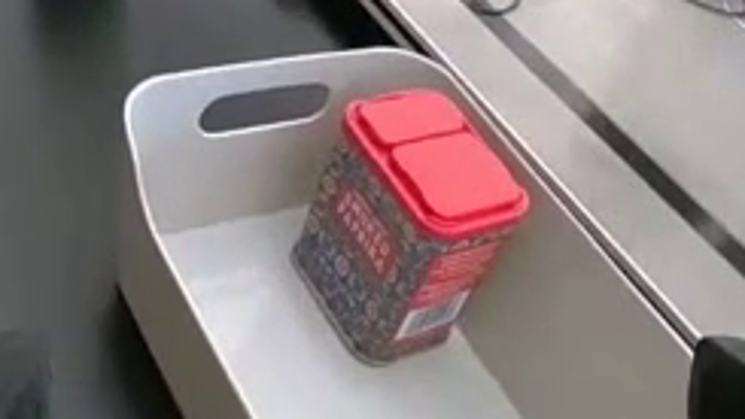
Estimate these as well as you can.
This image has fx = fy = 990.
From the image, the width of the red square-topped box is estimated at 69 mm.
